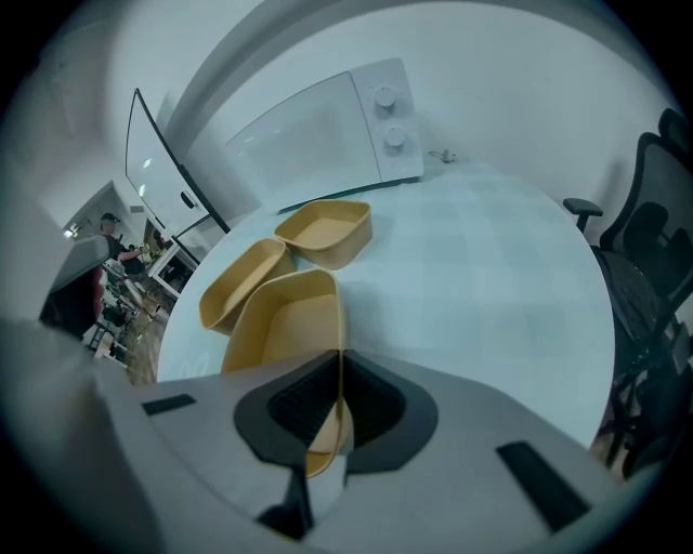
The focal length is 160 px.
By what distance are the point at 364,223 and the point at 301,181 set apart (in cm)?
27.1

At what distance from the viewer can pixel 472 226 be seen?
19.0cm

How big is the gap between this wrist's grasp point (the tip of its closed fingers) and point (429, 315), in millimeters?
93

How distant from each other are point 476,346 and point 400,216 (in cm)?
21.7

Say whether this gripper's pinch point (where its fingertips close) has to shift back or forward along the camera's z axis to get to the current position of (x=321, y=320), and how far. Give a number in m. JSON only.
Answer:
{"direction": "forward", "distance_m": 0.058}

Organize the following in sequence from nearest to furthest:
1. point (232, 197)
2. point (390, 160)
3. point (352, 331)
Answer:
point (352, 331) → point (390, 160) → point (232, 197)

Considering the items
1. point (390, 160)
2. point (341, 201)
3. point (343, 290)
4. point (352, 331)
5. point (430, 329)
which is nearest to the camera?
point (430, 329)

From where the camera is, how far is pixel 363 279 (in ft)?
0.644

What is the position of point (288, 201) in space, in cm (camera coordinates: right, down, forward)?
(-16.2, -20.2, 43.0)

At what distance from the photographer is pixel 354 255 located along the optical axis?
0.225 m

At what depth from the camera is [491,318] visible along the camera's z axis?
115 mm

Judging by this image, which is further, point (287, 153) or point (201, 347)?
point (287, 153)

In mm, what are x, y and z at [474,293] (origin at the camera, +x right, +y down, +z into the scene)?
(127, 21, 135)

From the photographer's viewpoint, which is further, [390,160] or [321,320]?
[390,160]

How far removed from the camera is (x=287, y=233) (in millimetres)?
298

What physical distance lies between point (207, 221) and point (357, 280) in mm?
1936

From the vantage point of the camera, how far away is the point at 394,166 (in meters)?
0.306

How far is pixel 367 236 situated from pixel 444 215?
0.127m

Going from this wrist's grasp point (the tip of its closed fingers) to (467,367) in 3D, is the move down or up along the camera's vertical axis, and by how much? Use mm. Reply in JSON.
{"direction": "down", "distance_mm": 22}

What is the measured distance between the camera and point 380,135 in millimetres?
264

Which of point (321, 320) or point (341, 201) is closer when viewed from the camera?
point (321, 320)

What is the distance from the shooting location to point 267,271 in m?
0.193

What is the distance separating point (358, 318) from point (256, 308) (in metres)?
0.115

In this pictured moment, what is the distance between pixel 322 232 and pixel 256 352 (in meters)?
0.220

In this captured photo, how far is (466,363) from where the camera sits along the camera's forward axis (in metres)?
0.103

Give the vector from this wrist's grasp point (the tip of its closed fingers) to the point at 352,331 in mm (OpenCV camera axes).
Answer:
(14, 6, 50)

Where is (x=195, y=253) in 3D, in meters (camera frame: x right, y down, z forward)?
(-2.493, -0.314, 2.145)
